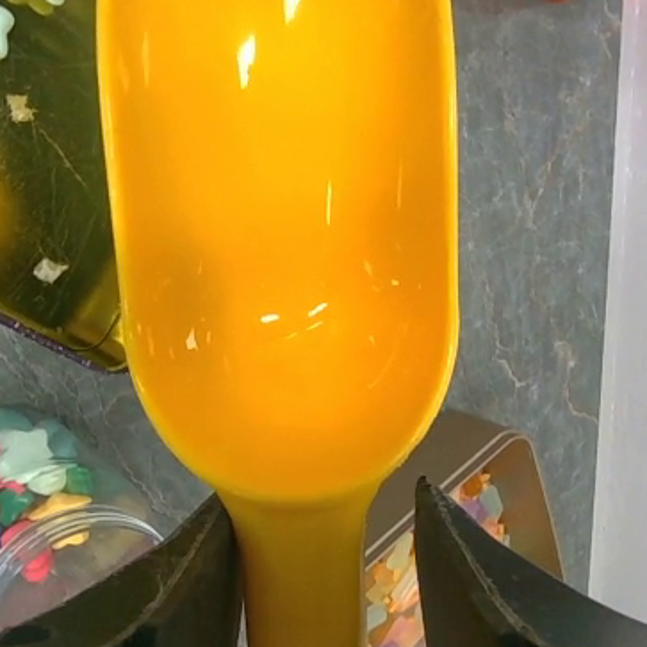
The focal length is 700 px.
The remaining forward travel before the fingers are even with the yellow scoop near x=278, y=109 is 3.6 cm.
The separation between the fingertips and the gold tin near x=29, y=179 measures 21.5 cm.
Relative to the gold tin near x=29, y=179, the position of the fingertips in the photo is lower.
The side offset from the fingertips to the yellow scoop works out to 0.9 cm to the left.
